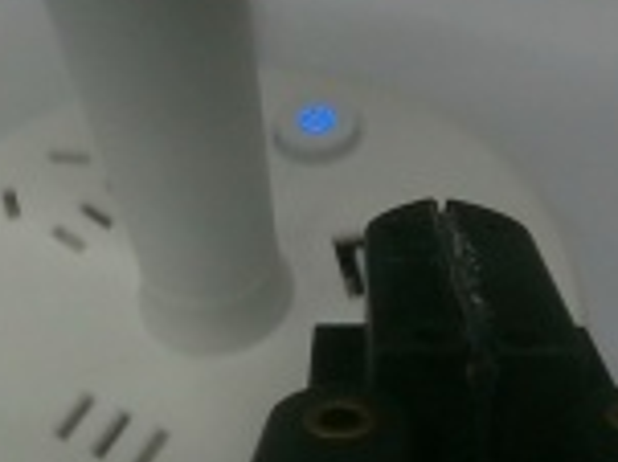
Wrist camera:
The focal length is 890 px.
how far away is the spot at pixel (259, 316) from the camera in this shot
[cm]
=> Looks like 13.6 centimeters.
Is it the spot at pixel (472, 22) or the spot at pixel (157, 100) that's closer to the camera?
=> The spot at pixel (157, 100) is closest.
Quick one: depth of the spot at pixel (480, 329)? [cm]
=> Depth: 8.0 centimeters.
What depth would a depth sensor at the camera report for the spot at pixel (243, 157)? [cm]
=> About 11.4 centimeters.
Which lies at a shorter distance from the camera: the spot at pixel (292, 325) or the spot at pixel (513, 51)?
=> The spot at pixel (292, 325) is closer.
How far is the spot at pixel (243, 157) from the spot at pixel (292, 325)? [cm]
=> It comes to 3.5 centimeters.
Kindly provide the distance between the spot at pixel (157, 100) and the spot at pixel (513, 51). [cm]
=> Roughly 15.1 centimeters.
